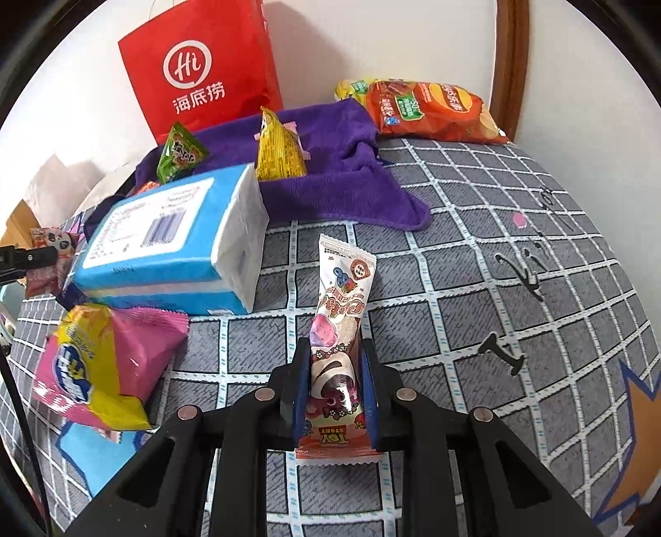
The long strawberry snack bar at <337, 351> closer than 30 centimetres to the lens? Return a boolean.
true
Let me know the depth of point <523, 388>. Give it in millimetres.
approximately 102 millimetres
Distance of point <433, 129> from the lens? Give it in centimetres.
approximately 25.9 centimetres
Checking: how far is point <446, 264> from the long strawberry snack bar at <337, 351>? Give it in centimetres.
approximately 9.7 centimetres
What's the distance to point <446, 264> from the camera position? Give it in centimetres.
approximately 15.7 centimetres
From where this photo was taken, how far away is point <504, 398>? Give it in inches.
approximately 4.0 inches
